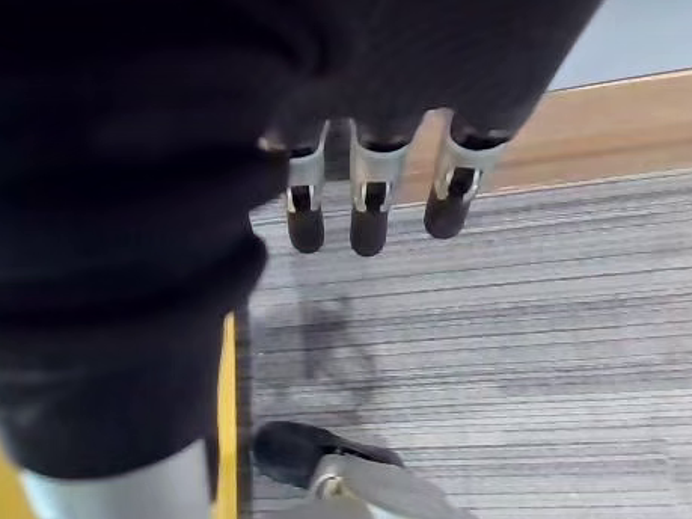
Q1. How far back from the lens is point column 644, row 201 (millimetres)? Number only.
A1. 625

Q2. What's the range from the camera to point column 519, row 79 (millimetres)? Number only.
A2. 107

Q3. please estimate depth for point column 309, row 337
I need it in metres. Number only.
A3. 0.595

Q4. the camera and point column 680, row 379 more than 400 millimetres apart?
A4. Yes.

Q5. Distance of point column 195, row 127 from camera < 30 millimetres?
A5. No.

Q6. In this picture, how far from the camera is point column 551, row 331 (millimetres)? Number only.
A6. 586

